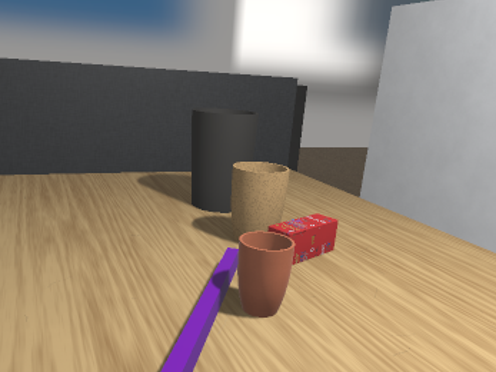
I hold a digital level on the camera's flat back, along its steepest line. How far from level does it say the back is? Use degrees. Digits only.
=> 77
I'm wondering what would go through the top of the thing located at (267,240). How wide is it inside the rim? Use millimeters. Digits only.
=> 45
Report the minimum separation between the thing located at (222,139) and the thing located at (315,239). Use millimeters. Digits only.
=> 152
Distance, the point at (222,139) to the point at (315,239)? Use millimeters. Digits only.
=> 218
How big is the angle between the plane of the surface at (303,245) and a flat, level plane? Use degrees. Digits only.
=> 90
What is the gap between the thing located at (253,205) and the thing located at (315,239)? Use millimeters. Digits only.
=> 18
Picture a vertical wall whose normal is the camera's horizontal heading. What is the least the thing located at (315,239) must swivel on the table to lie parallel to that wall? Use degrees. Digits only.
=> 46
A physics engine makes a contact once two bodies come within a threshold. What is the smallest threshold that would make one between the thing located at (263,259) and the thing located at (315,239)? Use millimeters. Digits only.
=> 81
